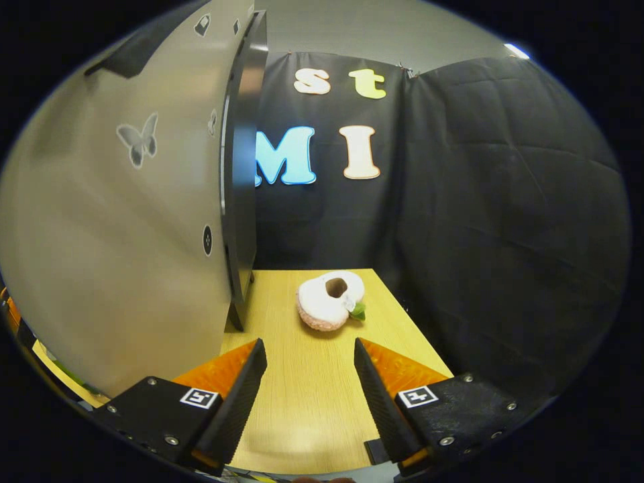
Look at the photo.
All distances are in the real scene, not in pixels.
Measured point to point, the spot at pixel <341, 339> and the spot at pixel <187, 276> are 395 mm apart.
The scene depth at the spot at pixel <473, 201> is 630 mm.
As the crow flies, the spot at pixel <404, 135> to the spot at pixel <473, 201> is 498 mm.
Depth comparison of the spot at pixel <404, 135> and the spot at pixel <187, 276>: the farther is the spot at pixel <404, 135>.
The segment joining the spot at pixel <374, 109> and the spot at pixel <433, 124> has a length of 307 mm.
